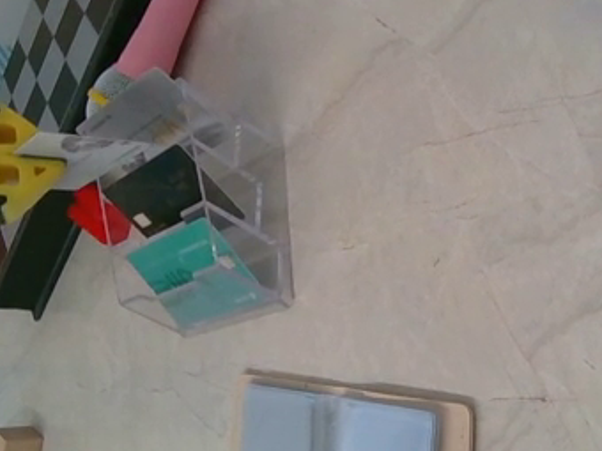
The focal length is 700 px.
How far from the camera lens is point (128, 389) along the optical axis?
49.2 centimetres

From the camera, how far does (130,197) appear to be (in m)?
0.415

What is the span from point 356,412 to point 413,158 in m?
0.120

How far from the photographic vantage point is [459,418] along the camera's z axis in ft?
0.912

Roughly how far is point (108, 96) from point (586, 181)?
330 mm

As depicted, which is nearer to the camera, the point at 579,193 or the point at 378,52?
the point at 579,193

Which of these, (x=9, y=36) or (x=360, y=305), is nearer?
(x=360, y=305)

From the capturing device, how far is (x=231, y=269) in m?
0.367

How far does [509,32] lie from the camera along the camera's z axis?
0.954 ft

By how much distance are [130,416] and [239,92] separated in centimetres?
23.1

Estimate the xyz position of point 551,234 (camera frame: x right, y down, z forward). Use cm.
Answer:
(9.7, 0.3, 26.1)

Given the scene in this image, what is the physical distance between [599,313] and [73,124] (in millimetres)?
409

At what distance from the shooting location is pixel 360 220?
0.343m

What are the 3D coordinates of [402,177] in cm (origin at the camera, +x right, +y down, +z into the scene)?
(4.8, -2.2, 32.5)

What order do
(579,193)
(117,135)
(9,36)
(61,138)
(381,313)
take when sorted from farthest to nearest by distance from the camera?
(9,36) → (117,135) → (61,138) → (381,313) → (579,193)

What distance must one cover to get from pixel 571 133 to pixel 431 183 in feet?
0.229

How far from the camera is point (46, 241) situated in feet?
1.902

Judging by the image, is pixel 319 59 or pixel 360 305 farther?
pixel 319 59

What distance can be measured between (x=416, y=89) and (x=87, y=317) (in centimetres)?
34.6

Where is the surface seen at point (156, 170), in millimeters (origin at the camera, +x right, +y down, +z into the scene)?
(-77, -30, 387)

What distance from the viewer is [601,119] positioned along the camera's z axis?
252mm

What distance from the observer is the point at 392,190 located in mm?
329

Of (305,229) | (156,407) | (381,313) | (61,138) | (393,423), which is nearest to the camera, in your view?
(393,423)
